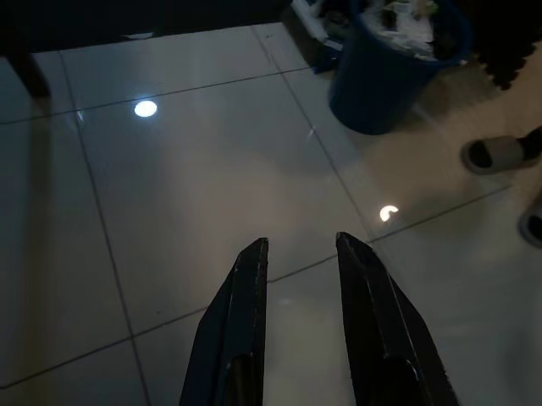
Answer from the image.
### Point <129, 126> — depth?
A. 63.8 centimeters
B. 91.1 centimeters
B

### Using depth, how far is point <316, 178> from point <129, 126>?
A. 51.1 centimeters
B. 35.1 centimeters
A

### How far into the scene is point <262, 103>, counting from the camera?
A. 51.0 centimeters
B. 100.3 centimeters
B

